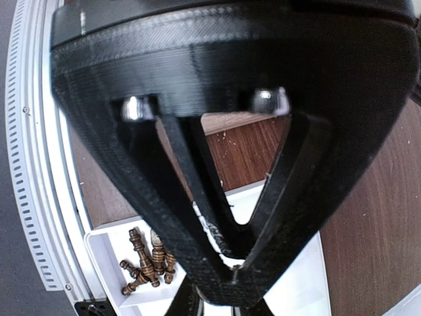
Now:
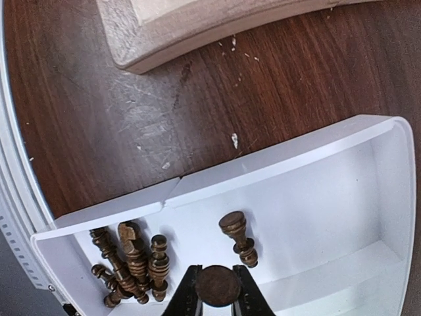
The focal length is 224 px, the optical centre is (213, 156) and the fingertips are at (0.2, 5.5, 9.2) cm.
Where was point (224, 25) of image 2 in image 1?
[222, 128]
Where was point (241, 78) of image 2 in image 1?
[226, 153]
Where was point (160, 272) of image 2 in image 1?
[174, 257]
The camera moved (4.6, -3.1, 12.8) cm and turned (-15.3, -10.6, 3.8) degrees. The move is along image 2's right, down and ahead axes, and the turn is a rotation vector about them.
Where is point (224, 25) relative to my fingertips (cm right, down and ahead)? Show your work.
Match in image 1: (222, 128)
Lens distortion: large, but it mostly cancels out here
Corrected for the turn = (222, 128) rotated by (15.3, 10.6, -3.8) degrees = (263, 60)
Disparity in x = 263 - 224 = 39 px
Pixels from centre = 263 - 213 = 50 px
Depth = (focal length * move right - pixels from centre * move ahead) / disparity = (224 * 4.6 - 50 * 12.8) / 39 = (1030.4 - 640) / 39 = 390.4 / 39 = 10.0 cm
Right of the camera ~ 0.6 cm
Down from the camera ~ -6.6 cm
From the fingertips = (right, down, depth) - fingertips = (0.6, -6.6, 10.0) - (0.2, 5.5, 9.2) = (0.4, -12.1, 0.8) cm
Between the fingers? no
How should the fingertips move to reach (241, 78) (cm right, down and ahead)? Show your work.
Match in image 1: (226, 153)
Lens distortion: small
Corrected for the turn = (226, 153) rotated by (15.3, 10.6, -3.8) degrees = (268, 88)
Disparity in x = 268 - 241 = 27 px
Pixels from centre = 268 - 213 = 55 px
Depth = (focal length * move right - pixels from centre * move ahead) / disparity = (224 * 4.6 - 55 * 12.8) / 27 = (1030.4 - 704) / 27 = 326.4 / 27 = 12.1 cm
Right of the camera ~ 1.5 cm
Down from the camera ~ -4.4 cm
From the fingertips = (right, down, depth) - fingertips = (1.5, -4.4, 12.1) - (0.2, 5.5, 9.2) = (1.3, -9.9, 2.9) cm
Between the fingers? no
